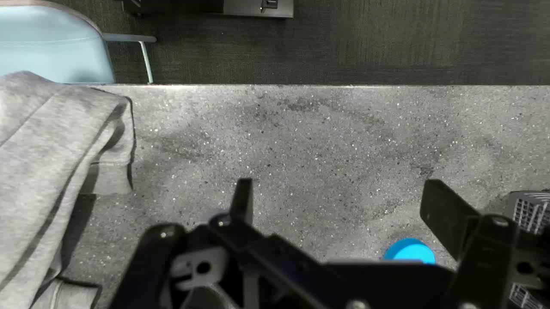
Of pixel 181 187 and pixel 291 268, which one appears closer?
pixel 291 268

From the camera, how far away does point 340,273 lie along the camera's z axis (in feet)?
0.289

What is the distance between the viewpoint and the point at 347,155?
1.375 feet

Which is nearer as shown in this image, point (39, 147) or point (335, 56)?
point (39, 147)

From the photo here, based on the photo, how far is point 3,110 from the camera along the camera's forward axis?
0.265 meters

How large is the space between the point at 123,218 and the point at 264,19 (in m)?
1.029

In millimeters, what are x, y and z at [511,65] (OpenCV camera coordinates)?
(1072, -414, 1447)

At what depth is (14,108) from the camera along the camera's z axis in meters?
0.267

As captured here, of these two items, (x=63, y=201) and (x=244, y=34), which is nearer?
(x=63, y=201)

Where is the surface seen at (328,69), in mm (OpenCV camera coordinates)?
(210, -357, 1299)

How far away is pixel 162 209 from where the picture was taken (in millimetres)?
386

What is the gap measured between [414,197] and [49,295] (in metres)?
0.479

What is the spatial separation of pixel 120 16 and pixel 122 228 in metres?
1.003

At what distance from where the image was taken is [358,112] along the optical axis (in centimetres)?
40.8

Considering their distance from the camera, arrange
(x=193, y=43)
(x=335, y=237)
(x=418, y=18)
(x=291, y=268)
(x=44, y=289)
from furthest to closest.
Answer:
(x=418, y=18)
(x=193, y=43)
(x=335, y=237)
(x=44, y=289)
(x=291, y=268)

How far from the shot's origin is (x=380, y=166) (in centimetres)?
43.4

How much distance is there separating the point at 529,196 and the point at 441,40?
43.31 inches

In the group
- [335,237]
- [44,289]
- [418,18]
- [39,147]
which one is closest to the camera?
[39,147]

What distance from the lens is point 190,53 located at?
1.189 m

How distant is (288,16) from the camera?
1.164 metres

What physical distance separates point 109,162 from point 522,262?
0.347 meters

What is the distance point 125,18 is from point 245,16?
424 mm

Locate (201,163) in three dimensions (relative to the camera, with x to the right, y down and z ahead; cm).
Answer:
(-9.2, 1.0, 38.1)
